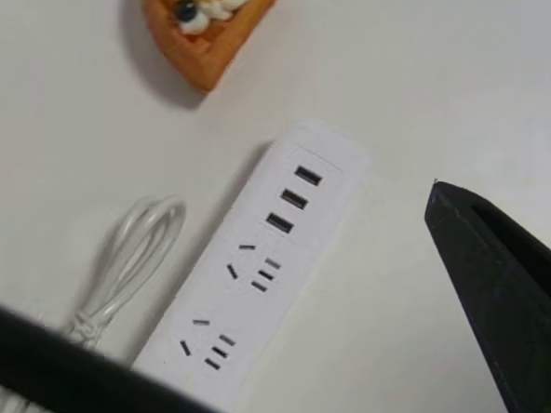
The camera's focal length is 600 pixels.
The power strip at (230,299) and the spot at pixel (99,94): which one is nearer to the camera? Comparing how far the power strip at (230,299) and the spot at pixel (99,94) are from the camera, the nearer is the power strip at (230,299).
Tell me the distance between the camera and the spot at pixel (305,172). The distance from the camera to the spot at pixel (305,172) is 30.7 centimeters.
Tell me the distance from the viewpoint to the spot at pixel (244,393). The z-distance from the camera to the spot at pixel (244,393) is 30.4 centimeters.
Give the depth of the spot at pixel (351,81) relative to the camera. From the look of it, the spot at pixel (351,81) is 35.7 centimeters from the camera.
